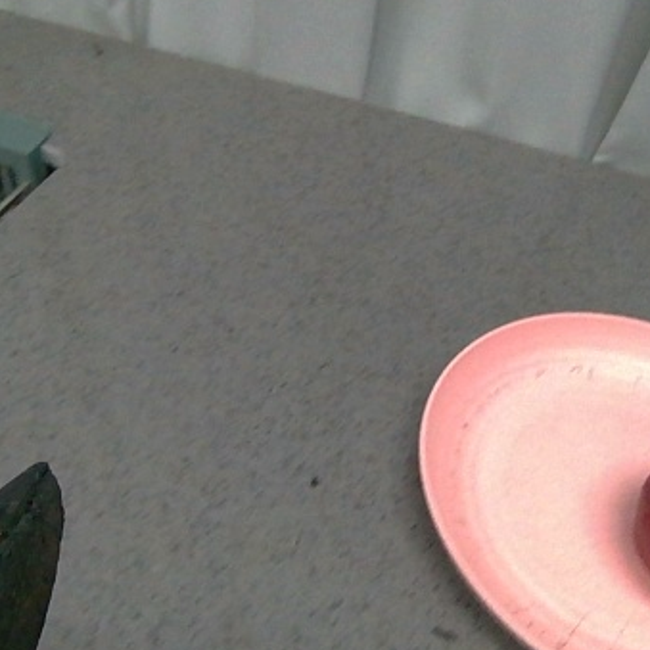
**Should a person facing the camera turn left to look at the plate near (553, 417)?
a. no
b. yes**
b. yes

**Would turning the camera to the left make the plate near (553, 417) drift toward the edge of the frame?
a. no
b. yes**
b. yes

